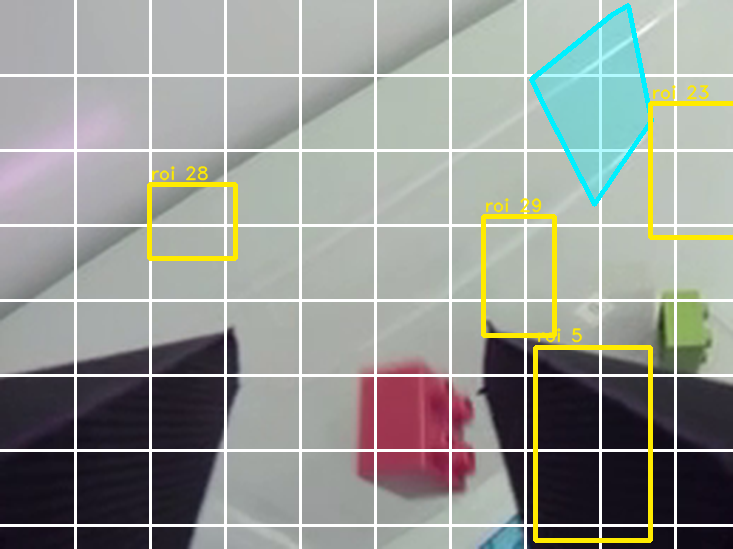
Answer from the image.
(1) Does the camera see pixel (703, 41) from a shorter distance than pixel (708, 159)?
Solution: No
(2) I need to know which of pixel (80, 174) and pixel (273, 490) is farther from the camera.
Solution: pixel (80, 174)
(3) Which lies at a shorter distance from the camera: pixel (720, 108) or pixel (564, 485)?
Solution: pixel (564, 485)
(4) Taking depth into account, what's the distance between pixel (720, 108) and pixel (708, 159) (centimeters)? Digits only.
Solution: 5.3
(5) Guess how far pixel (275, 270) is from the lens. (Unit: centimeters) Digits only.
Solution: 41.0
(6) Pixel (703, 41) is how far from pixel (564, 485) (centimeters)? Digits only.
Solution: 47.8
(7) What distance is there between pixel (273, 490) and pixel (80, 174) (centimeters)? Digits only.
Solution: 26.3
